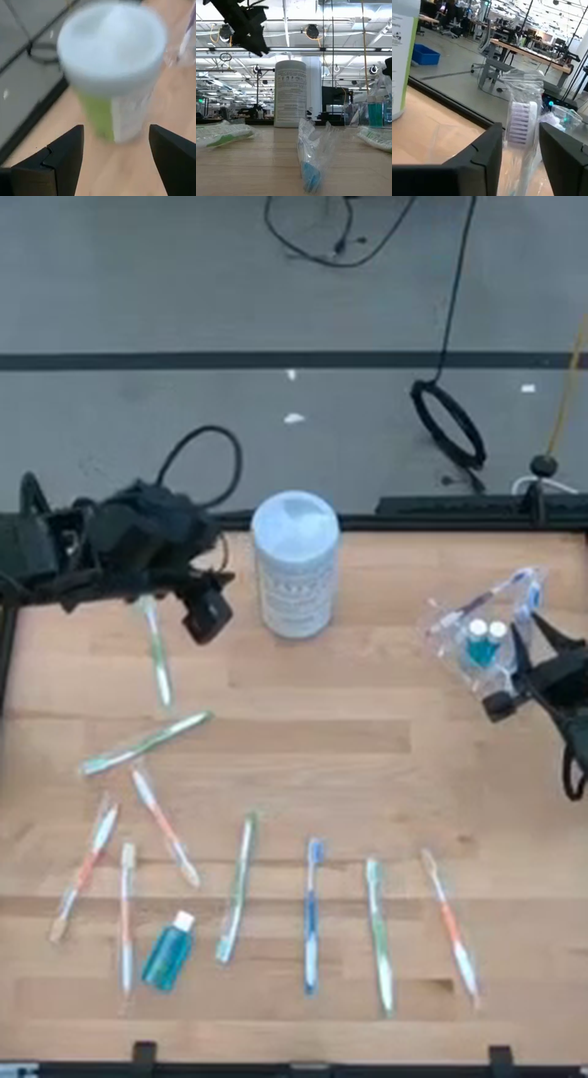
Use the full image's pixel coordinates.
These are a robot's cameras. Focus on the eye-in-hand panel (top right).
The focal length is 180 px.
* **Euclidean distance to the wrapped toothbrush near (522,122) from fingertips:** 5 mm
